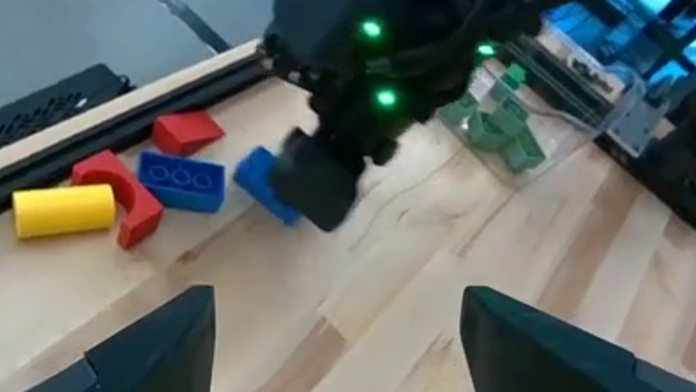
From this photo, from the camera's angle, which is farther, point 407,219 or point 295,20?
point 407,219

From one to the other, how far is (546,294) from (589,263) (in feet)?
0.27

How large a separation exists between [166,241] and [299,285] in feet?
0.34

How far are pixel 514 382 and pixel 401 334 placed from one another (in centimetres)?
36.5

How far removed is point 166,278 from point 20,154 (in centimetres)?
13.4

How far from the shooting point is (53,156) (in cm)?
38.1

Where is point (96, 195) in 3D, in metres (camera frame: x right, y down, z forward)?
(-0.167, -0.001, 0.363)

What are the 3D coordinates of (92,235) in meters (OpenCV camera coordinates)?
(-0.175, 0.027, 0.375)

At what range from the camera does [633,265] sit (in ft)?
2.06

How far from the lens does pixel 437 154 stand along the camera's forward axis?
59.1cm

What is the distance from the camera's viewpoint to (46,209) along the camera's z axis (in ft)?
1.13

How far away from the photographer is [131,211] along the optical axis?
0.38 meters

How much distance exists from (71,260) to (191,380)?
317 mm

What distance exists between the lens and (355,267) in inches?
18.20

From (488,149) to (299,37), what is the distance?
382mm

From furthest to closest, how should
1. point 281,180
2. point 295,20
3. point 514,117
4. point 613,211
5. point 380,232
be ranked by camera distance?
point 613,211, point 514,117, point 380,232, point 281,180, point 295,20

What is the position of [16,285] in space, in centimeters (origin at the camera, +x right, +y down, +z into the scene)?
(-20.6, 5.5, 33.3)

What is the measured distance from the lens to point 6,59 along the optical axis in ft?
4.72

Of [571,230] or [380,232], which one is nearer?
[380,232]

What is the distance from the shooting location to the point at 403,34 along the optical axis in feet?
0.95

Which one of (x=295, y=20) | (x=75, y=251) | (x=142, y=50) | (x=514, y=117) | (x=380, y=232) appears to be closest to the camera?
(x=295, y=20)

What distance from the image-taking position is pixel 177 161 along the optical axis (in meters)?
0.42

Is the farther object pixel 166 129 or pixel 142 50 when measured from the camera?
pixel 142 50
